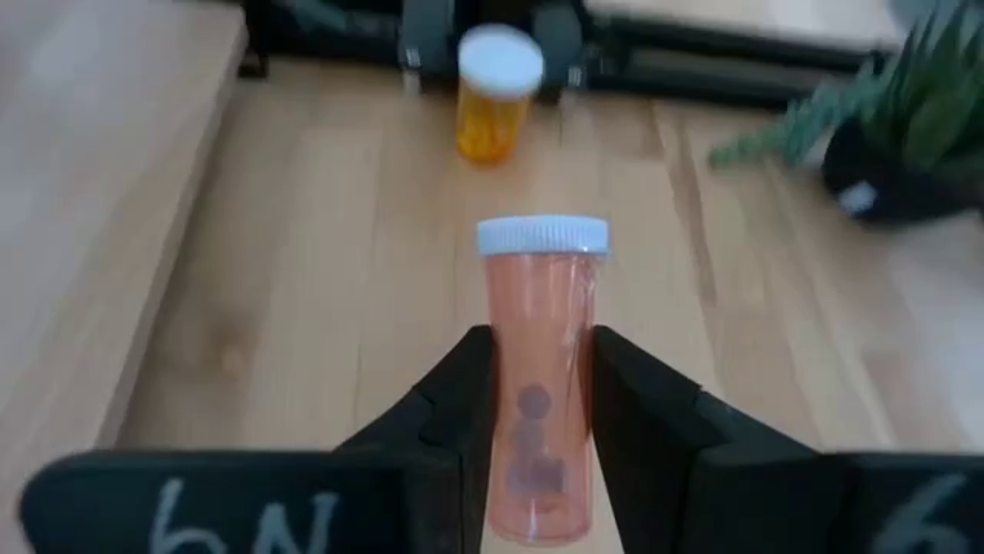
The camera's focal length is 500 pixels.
finger-to-orange bottle at x=541, y=251 gap:
0.030 m
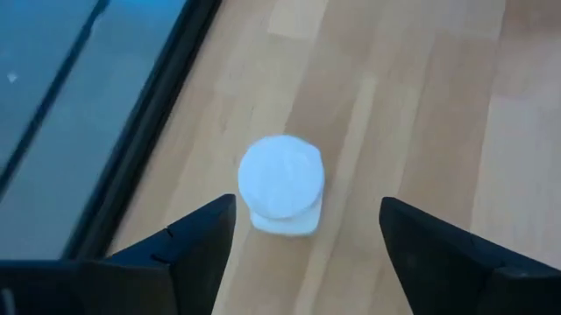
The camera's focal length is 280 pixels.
finger-to-white bottle gap:
0.024 m
